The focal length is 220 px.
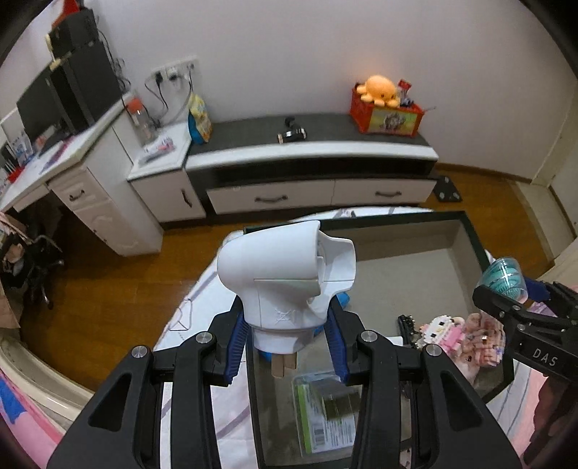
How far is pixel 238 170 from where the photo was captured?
0.888 meters

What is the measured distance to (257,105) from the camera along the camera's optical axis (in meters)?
0.966

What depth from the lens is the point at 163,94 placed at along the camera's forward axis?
80.9cm

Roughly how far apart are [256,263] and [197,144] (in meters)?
1.023

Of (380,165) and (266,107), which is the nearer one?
(380,165)

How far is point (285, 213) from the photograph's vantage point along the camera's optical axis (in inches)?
44.59

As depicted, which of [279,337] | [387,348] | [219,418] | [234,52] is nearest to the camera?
[387,348]

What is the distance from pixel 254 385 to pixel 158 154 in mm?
995

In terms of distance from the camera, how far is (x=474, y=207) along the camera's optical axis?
1167 mm

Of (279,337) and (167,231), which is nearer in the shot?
(279,337)

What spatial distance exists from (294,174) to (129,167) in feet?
2.539

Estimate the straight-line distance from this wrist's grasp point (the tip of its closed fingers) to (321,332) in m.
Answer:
0.105

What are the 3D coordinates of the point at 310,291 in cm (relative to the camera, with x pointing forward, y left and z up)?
(8.1, -1.0, -2.0)

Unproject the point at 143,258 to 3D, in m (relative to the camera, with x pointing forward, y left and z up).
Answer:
(1.072, 0.784, -0.116)

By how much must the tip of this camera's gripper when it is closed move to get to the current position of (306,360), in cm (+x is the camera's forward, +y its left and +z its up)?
(6.2, -2.2, -8.5)

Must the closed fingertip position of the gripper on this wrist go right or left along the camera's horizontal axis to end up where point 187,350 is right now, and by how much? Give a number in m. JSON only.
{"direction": "left", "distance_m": 0.033}

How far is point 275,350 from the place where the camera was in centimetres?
9.5

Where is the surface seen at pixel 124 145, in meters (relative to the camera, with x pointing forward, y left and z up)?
(0.759, 0.722, 0.418)

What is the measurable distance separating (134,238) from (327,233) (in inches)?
41.82

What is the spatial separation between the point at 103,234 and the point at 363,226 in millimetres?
1183

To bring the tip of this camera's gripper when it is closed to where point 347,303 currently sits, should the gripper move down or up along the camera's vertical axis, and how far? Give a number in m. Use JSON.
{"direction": "down", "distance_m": 0.035}

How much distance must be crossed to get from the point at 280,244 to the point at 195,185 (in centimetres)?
96.2

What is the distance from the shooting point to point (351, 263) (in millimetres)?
108

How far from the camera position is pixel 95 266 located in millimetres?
1045

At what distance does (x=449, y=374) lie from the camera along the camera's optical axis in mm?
48

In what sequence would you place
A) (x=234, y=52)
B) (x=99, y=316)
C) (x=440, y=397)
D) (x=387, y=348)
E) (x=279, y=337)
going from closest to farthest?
(x=440, y=397), (x=387, y=348), (x=279, y=337), (x=234, y=52), (x=99, y=316)
